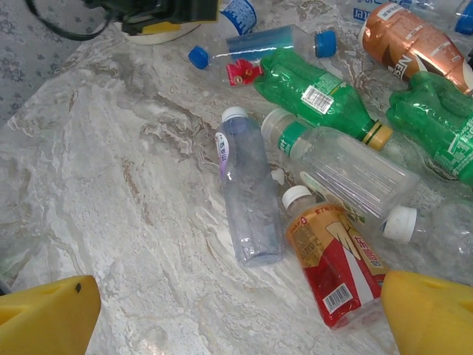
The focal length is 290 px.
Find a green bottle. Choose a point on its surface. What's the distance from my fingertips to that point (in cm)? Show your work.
Where the fingertips would meet: pixel (240, 287), depth ≈ 9.3 cm
Green bottle: pixel (306, 90), depth ≈ 30.4 cm
Forward = object depth - fingertip depth = 30.4 - 9.3 = 21.1 cm
Right of the fingertips ≈ 7.2 cm
Down from the fingertips ≈ -12.7 cm
Distance = √(forward² + right² + down²) = √(21.1² + 7.2² + (-12.7)²) = 25.7 cm
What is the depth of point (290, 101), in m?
0.319
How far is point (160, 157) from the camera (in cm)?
39.7
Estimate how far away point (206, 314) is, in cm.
28.9
